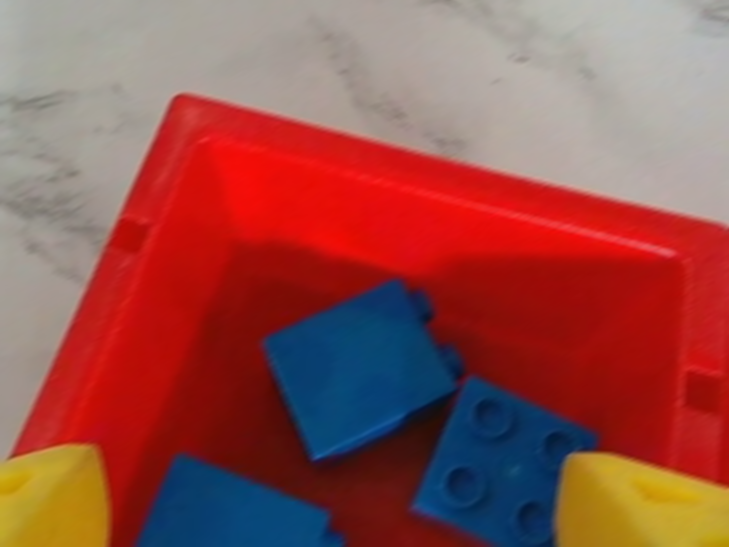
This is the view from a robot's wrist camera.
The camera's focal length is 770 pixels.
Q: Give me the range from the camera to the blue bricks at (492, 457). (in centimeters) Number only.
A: 16.7
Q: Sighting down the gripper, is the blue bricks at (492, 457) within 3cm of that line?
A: Nope
